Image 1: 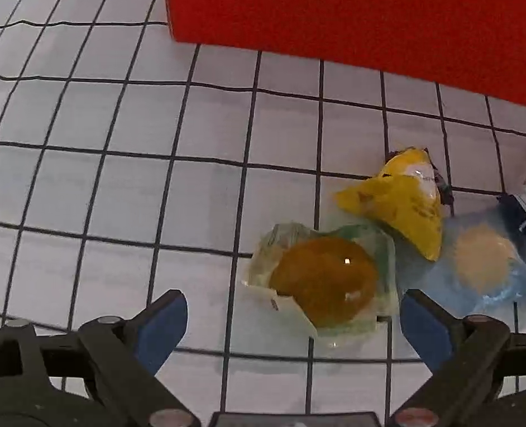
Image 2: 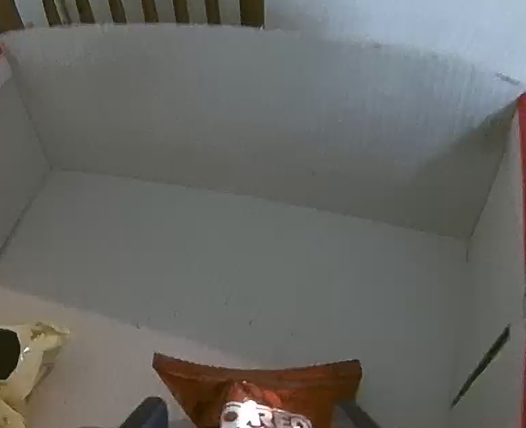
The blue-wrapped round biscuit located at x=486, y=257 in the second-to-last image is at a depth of seven inches.
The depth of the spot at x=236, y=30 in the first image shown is nine inches.
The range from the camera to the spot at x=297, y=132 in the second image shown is ten inches.
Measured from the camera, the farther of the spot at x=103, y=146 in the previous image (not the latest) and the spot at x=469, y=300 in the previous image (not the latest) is the spot at x=103, y=146 in the previous image (not the latest).
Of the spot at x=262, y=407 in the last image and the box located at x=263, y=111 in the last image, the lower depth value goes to the spot at x=262, y=407 in the last image.
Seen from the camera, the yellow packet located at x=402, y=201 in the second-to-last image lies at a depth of six inches.
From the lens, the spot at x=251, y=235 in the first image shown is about eight inches away.
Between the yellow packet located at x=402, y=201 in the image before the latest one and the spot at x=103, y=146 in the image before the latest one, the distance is six inches.
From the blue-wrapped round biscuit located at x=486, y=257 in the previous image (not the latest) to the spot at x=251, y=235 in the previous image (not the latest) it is five inches.
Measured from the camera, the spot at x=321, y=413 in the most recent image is seven inches away.
